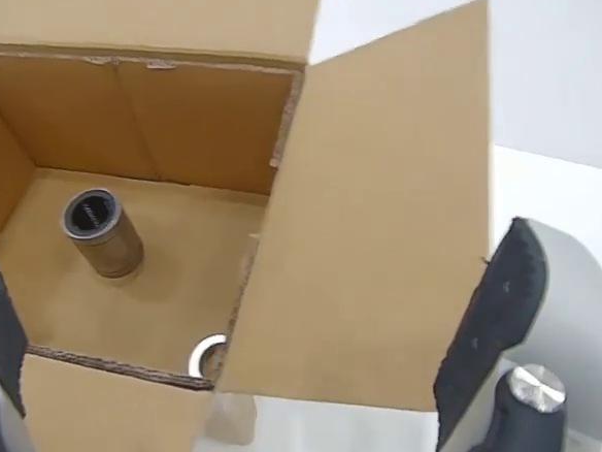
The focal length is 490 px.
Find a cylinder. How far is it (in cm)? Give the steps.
Pixel: (105, 231)
Endpoints: (77, 194), (128, 274)
Size in pixels = √((128 - 77)² + (274 - 194)²) = 95 px
Actual size ≈ 8.3 cm
Depth = focal length · actual size / size in pixels = 490 · 8.3 / 95 = 42.8 cm
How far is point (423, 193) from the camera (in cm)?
23.0
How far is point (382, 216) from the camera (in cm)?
23.5
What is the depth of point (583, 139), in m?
1.236
